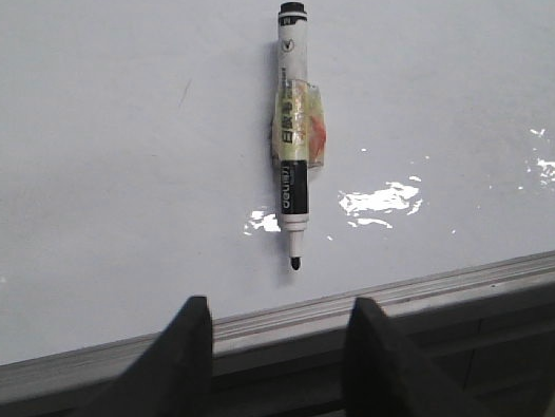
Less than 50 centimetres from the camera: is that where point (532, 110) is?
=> yes
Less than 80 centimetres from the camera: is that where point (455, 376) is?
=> yes
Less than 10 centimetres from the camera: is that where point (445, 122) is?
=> no
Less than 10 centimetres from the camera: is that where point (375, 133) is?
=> no
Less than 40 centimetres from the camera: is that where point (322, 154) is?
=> yes
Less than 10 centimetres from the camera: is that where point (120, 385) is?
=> yes
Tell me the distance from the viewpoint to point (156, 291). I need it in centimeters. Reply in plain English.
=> Estimated at 28.0 centimetres.
